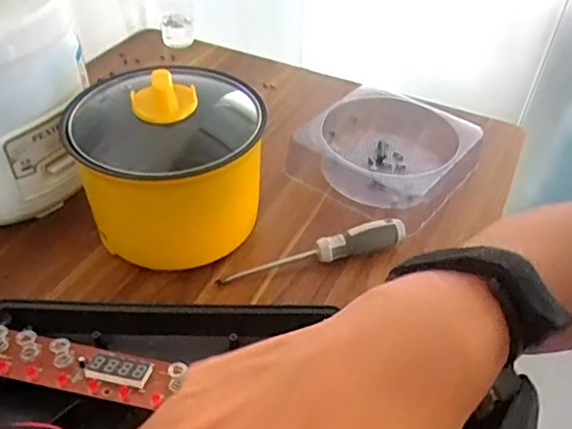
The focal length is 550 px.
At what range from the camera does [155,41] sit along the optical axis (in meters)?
0.872

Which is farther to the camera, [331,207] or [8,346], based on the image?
[331,207]

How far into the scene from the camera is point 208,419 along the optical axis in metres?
0.163

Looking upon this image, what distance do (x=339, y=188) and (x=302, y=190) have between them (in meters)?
0.042

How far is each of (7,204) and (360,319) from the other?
43.3 centimetres

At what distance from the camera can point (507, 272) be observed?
0.639ft

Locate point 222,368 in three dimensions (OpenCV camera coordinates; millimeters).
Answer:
(-21, 52, 185)

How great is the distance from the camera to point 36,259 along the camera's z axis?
521mm

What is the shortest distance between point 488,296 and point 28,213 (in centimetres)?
46.6

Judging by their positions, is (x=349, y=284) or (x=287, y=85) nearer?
(x=349, y=284)

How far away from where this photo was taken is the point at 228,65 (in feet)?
2.737

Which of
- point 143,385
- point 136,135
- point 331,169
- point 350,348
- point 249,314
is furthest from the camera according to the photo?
point 331,169

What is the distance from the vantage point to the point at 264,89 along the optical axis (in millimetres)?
782

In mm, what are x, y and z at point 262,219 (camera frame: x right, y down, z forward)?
(-24, 5, 566)

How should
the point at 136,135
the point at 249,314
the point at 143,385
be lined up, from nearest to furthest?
1. the point at 143,385
2. the point at 249,314
3. the point at 136,135

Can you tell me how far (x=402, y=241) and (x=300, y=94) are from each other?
13.01 inches

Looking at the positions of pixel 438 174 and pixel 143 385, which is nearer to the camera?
pixel 143 385

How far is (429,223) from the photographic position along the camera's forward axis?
564mm

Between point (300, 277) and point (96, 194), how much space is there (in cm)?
19.6

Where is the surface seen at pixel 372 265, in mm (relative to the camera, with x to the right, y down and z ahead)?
(81, 48, 513)

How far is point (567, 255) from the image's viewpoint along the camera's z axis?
13.73 inches

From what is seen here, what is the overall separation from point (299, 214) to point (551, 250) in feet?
0.898

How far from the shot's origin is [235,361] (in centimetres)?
18.7
